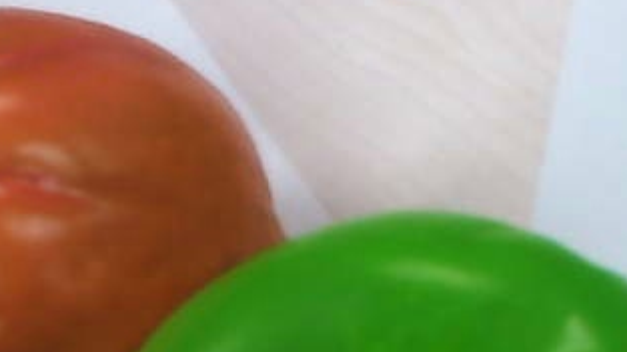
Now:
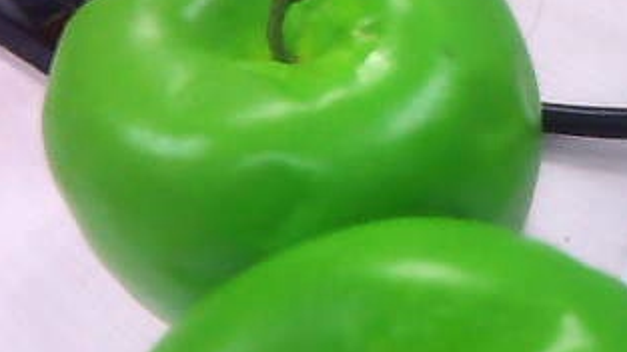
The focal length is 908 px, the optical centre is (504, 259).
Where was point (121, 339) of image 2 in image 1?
out of view
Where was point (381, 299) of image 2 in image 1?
moved
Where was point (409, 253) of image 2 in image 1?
moved
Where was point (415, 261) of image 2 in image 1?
moved
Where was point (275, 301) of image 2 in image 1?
moved
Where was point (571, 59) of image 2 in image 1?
out of view
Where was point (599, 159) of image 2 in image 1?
out of view
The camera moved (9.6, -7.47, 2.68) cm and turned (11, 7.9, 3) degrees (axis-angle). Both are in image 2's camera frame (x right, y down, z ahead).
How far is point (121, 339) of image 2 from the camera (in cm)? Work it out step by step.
Same point in image 1: out of view, so can't triangulate
Depth ≈ 19.3 cm
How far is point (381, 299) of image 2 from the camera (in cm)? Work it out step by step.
Same point in image 1: it moved, so can't triangulate
Depth ≈ 8.9 cm
